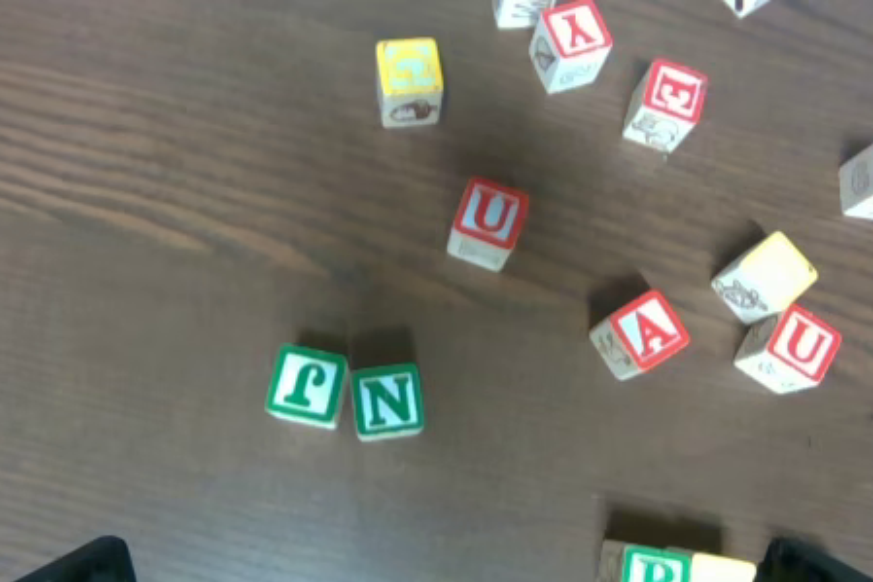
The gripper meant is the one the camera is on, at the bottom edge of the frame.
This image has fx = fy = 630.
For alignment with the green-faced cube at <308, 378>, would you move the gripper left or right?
Left
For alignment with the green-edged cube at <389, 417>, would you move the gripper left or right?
Left
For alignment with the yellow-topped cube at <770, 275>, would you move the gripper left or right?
Right
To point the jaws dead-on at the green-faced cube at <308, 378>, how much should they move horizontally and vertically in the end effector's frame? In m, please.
Left by 0.056 m, down by 0.059 m
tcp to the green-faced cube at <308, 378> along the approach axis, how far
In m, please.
Approximately 0.169 m
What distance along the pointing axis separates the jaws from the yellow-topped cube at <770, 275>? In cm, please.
Approximately 21.8 cm
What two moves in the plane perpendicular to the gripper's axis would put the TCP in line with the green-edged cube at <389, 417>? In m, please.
Left by 0.021 m, down by 0.074 m
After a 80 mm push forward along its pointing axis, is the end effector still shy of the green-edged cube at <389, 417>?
Yes
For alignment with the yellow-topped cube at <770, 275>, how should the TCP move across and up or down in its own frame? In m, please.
Right by 0.160 m, down by 0.029 m
